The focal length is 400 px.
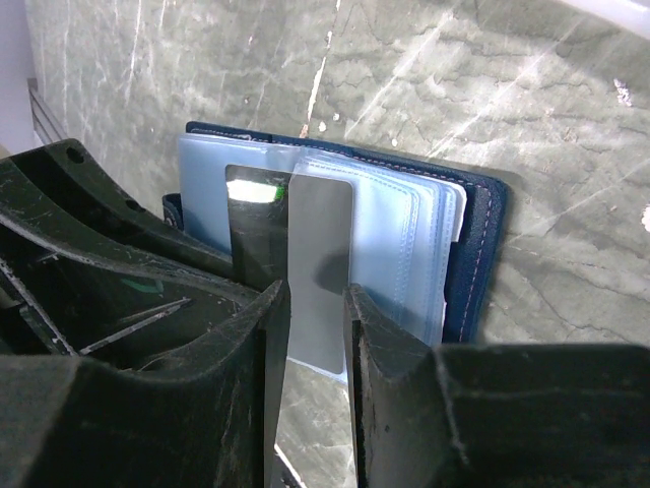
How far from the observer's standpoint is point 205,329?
0.170 m

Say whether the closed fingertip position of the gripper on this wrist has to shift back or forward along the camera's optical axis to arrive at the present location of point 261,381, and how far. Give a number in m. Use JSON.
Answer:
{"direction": "back", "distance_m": 0.057}

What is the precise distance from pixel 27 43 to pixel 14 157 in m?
0.486

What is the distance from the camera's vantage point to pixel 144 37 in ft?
0.835

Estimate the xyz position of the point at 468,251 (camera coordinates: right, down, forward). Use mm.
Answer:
(41, 3, 119)

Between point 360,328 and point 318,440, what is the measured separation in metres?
0.144

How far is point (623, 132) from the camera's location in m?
0.089

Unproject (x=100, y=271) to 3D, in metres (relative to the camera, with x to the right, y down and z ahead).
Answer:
(-0.093, 0.012, 0.158)

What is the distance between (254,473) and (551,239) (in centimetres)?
9.3

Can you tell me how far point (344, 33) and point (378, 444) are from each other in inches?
5.10

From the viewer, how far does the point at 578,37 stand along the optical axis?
0.091 metres

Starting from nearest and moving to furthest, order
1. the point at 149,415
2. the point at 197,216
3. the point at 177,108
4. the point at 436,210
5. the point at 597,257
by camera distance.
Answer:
the point at 149,415 < the point at 597,257 < the point at 436,210 < the point at 197,216 < the point at 177,108

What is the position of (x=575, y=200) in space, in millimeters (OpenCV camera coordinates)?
(61, -10, 100)

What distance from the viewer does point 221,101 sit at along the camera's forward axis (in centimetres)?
20.6

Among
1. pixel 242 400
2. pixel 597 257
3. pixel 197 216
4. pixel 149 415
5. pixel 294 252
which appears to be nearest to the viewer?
pixel 149 415

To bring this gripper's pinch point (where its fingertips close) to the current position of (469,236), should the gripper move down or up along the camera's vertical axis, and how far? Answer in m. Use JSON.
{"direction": "up", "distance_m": 0.018}

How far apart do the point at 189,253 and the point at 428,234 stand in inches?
4.19

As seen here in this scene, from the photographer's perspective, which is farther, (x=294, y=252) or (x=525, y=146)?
(x=294, y=252)

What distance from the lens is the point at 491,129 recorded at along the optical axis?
0.363 feet

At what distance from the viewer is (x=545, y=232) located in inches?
4.18

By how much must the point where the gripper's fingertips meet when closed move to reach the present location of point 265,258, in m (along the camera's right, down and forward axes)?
(-0.025, -0.009, 0.020)

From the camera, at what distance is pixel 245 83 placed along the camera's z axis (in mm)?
188

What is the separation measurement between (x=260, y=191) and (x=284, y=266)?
3.2cm

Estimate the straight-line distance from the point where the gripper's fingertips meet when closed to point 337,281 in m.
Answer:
0.007

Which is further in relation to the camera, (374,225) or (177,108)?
(177,108)

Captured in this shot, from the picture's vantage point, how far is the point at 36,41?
46.3 cm

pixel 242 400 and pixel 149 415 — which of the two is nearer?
pixel 149 415
